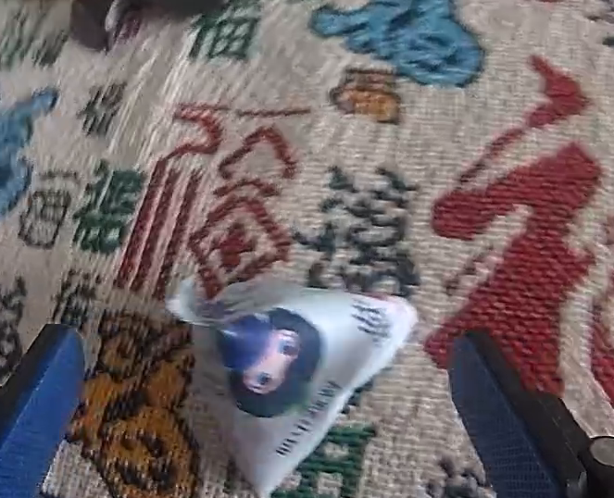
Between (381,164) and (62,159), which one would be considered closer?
(381,164)

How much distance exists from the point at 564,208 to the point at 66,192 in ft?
0.52

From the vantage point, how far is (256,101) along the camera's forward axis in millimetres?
180

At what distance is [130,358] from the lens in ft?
0.50

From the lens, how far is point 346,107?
0.17m

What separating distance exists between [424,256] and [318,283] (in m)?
0.03

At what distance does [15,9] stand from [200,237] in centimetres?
17.4

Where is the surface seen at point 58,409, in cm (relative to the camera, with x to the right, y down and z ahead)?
(-4.5, 3.1, 9.7)

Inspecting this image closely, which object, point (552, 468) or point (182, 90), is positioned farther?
point (182, 90)

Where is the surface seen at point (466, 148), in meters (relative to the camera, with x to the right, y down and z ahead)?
(0.046, -0.028, 0.159)

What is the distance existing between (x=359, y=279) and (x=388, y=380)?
2.8 cm

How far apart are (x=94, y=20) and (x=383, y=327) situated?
0.533ft

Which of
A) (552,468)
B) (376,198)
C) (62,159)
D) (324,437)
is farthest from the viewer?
(62,159)

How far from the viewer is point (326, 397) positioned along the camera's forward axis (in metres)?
0.12

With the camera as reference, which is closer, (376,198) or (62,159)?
(376,198)

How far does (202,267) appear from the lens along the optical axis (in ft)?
0.52

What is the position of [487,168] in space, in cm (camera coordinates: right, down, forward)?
(5.1, -2.2, 15.5)

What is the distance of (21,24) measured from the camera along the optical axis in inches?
9.04

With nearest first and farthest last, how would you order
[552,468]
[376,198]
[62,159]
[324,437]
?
[552,468], [324,437], [376,198], [62,159]

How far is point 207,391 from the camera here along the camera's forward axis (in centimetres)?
14.5

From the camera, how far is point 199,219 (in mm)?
167

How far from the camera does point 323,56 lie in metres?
0.18

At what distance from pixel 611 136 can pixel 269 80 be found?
0.11 meters
